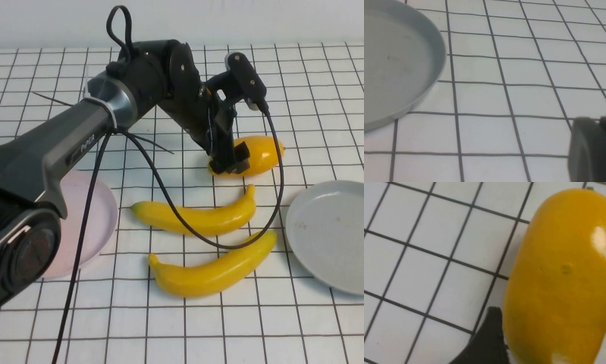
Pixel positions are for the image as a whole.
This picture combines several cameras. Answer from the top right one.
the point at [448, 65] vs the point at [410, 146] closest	point at [410, 146]
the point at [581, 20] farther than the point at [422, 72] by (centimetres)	12.5
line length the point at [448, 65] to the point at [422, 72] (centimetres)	3.0
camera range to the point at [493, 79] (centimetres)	33.3
